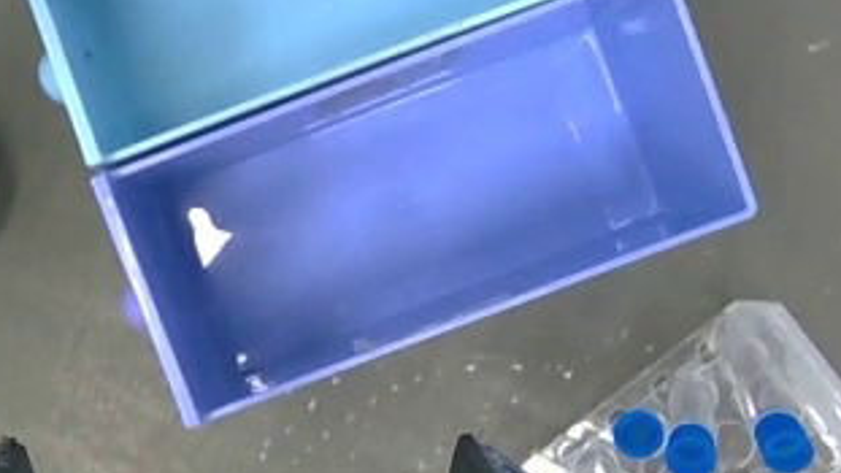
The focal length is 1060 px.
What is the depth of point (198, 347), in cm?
33.2
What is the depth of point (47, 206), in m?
0.368
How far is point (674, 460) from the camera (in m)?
0.278
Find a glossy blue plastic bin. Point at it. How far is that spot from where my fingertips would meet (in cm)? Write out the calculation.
Where the fingertips would meet: pixel (240, 469), depth: about 14.9 cm
Glossy blue plastic bin: pixel (517, 160), depth: about 35.8 cm
Ahead = object depth - fingertip depth = 35.8 - 14.9 = 20.9 cm
Right of the fingertips: about 8.8 cm
Down from the fingertips: about -7.6 cm
Straight-line distance = sqrt(ahead^2 + right^2 + down^2) = sqrt(20.9^2 + 8.8^2 + (-7.6)^2) = 23.9 cm
